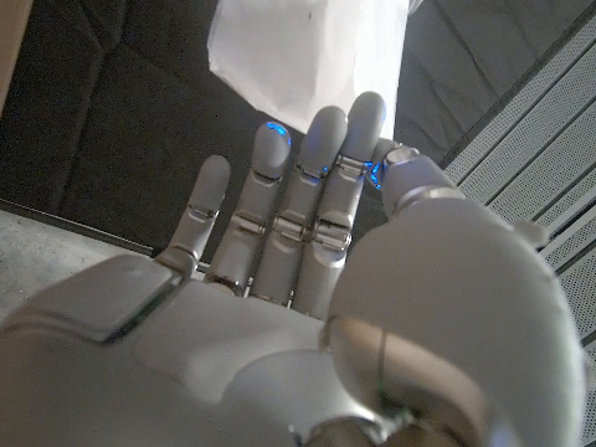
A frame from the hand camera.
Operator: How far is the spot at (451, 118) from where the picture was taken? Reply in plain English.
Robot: 70.1 centimetres or so.
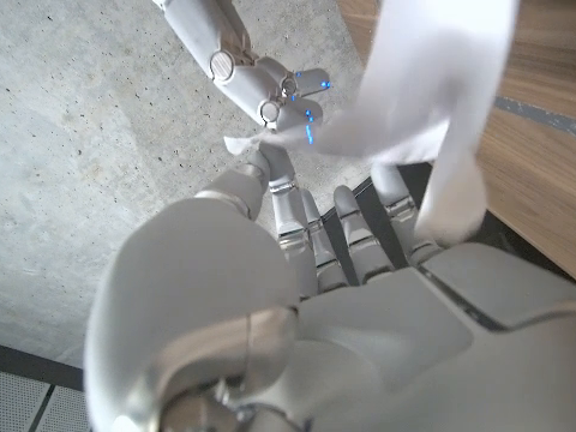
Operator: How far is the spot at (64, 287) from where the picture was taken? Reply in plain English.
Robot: 94.7 centimetres or so.
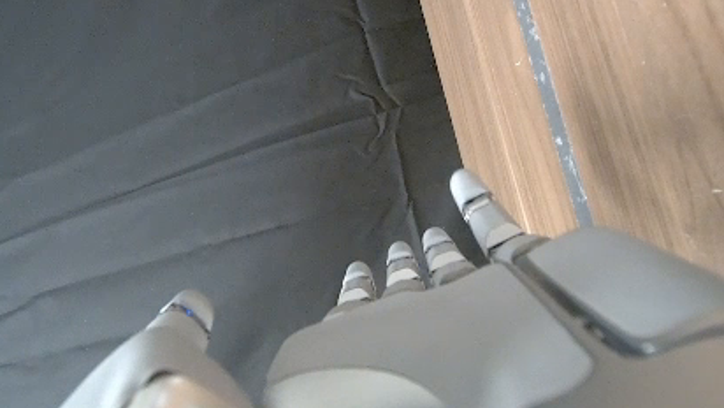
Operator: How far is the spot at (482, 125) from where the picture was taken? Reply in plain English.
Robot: 39.5 centimetres or so.
